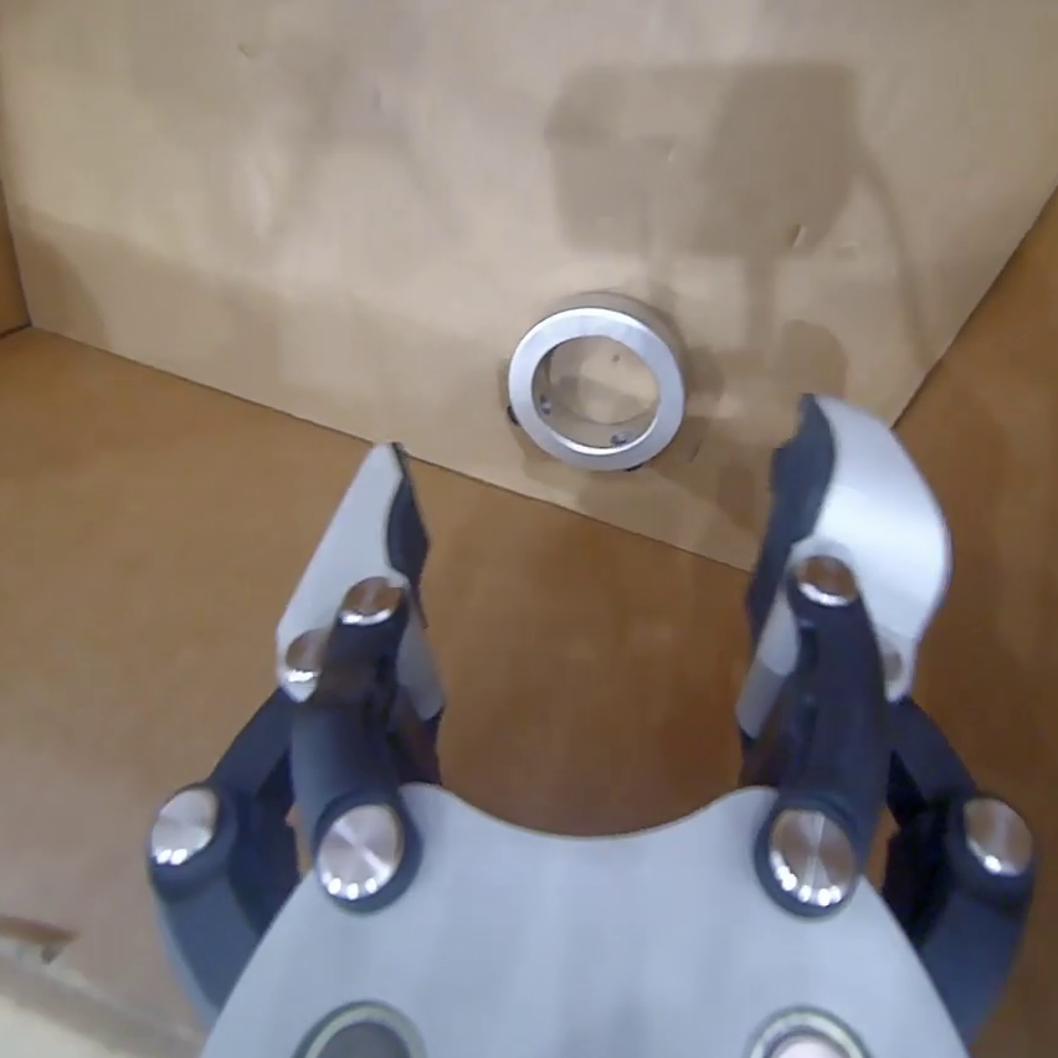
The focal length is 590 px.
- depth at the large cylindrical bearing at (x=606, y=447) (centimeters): 18
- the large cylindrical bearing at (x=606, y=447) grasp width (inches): 2
